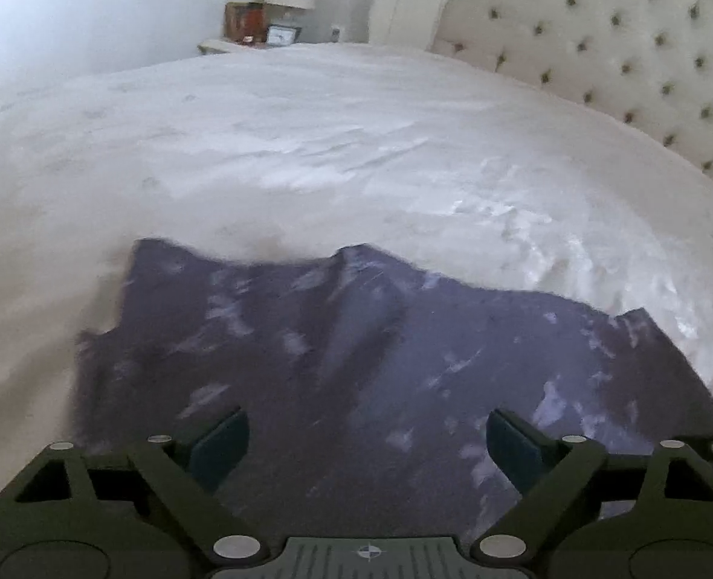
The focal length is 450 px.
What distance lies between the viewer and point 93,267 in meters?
0.317

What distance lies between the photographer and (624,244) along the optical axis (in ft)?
2.135

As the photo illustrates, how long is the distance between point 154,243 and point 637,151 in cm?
126.0

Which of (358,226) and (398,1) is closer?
(358,226)

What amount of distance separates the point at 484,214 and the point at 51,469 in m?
0.562

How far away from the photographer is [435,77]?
114.3 cm

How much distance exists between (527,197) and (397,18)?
1202 mm

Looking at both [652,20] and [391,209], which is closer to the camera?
[391,209]

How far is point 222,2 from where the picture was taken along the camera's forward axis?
1.474 metres

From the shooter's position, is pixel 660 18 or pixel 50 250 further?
pixel 660 18

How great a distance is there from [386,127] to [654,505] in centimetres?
75.8

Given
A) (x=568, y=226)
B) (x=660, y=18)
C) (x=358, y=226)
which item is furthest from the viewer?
(x=660, y=18)

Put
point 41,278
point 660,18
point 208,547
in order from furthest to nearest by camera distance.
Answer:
point 660,18 → point 41,278 → point 208,547

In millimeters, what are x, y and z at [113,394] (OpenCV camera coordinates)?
(-140, 59, 231)

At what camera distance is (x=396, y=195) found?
544 millimetres

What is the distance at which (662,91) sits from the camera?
1131mm

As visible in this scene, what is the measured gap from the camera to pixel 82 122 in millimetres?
518

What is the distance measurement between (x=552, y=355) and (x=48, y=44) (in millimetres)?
1502

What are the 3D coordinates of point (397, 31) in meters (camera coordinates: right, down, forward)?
(0.147, -0.971, 1.512)

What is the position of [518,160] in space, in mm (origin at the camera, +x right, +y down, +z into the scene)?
(309, -251, 812)

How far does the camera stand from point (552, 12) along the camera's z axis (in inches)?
47.46

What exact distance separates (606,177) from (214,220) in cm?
86.1

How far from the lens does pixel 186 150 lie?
0.522 metres
